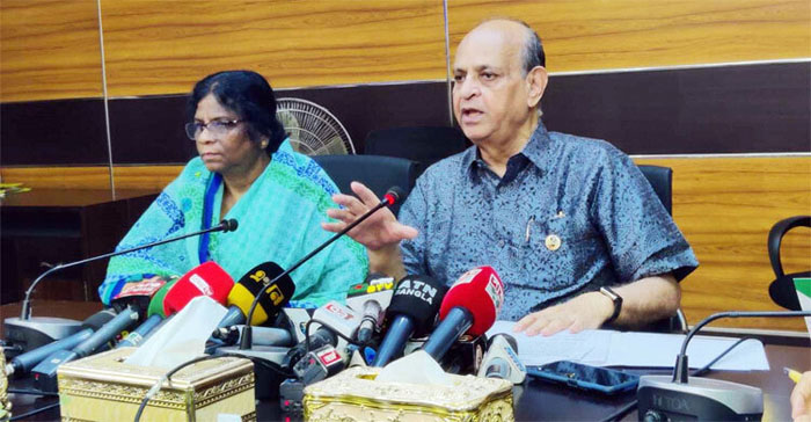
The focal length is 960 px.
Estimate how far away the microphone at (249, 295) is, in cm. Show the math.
Edge pixels: (241, 322), (290, 277)
Physical span parallel to the image plane ≈ 10.2 cm
Apparent span = √((290 - 241)² + (322 - 277)²) = 67 px
Depth = focal length · physical span / apparent span = 960 · 10.2 / 67 = 146.1 cm
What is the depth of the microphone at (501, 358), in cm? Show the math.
Edge pixels: (481, 361), (526, 372)
Physical span parallel to the image plane ≈ 6.3 cm
Apparent span = √((526 - 481)² + (372 - 361)²) = 46 px
Depth = focal length · physical span / apparent span = 960 · 6.3 / 46 = 131.5 cm
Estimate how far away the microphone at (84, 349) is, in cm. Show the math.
Edge pixels: (35, 388), (131, 306)
Physical span parallel to the image plane ≈ 18.5 cm
Apparent span = √((131 - 35)² + (388 - 306)²) = 126 px
Depth = focal length · physical span / apparent span = 960 · 18.5 / 126 = 141.0 cm
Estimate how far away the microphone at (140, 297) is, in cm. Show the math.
Edge pixels: (111, 303), (169, 279)
Physical span parallel to the image plane ≈ 10.3 cm
Apparent span = √((169 - 111)² + (303 - 279)²) = 63 px
Depth = focal length · physical span / apparent span = 960 · 10.3 / 63 = 157.0 cm
